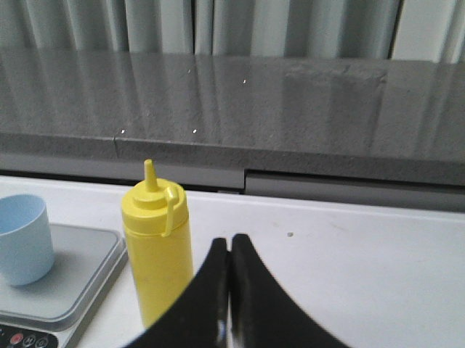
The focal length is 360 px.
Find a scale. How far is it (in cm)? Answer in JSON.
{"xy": [46, 313], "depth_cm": 37.8}
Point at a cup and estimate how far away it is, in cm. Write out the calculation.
Pixel: (26, 248)
Opposite edges: (27, 194), (27, 283)
Size in pixels = 283 - 194 = 89 px
True size ≈ 10.0 cm
Distance from the camera = focal length * true size / size in pixels = 360 * 10.0 / 89 = 40.4 cm
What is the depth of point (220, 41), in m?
1.11
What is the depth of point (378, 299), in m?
0.43
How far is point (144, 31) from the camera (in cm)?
115.0
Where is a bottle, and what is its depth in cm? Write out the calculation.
Pixel: (154, 206)
Opposite edges: (127, 246), (189, 238)
Size in pixels = sqrt((189 - 127)^2 + (246 - 238)^2) = 63 px
True size ≈ 5.9 cm
Distance from the camera = focal length * true size / size in pixels = 360 * 5.9 / 63 = 33.7 cm
